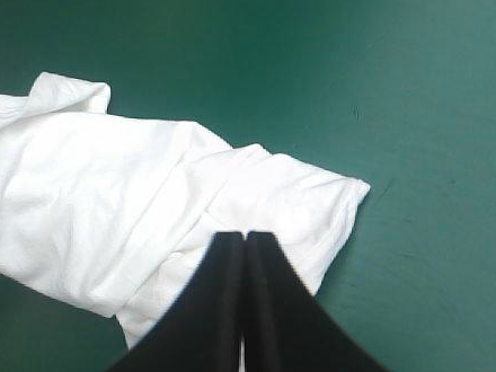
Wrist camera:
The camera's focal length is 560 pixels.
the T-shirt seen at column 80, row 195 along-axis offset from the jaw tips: 24 centimeters.
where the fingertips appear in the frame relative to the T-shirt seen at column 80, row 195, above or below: Below.
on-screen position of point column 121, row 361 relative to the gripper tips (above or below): Below.
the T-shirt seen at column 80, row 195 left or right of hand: Left.
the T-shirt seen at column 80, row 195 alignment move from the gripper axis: Left: 11 centimeters, then down: 11 centimeters.
